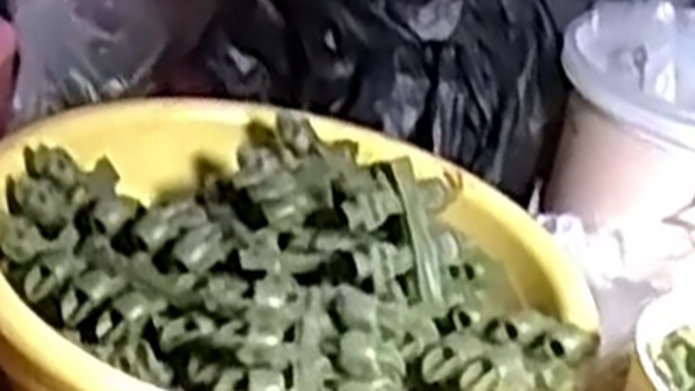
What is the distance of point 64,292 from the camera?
0.45 metres

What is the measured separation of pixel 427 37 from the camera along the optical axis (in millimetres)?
600

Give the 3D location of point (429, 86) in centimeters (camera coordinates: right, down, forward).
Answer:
(3.7, -4.9, 61.0)

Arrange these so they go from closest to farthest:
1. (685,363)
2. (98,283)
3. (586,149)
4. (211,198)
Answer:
(685,363)
(98,283)
(211,198)
(586,149)

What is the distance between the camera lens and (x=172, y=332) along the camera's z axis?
437mm

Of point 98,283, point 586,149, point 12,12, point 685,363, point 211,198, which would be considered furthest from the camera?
point 12,12

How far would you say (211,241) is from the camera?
466 mm

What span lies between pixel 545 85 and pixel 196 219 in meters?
0.21

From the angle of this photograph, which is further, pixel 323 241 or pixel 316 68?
pixel 316 68

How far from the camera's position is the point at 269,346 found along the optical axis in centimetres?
40.4

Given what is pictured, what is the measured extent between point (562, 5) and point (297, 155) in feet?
0.48

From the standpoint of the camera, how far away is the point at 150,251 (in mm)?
469

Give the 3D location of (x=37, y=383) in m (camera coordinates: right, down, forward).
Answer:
(-0.093, 0.057, 0.398)

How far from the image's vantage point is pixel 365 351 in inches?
16.05

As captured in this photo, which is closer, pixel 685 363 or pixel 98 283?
pixel 685 363

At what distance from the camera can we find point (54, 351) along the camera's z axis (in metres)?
0.40

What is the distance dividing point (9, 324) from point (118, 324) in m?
0.04

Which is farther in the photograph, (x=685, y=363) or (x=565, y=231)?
(x=565, y=231)

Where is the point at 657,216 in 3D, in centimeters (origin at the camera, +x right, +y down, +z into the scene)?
(12.6, 0.9, 56.0)

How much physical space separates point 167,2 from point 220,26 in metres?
0.13

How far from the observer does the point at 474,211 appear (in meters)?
0.54

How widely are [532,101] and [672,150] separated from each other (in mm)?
84

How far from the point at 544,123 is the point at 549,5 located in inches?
2.19
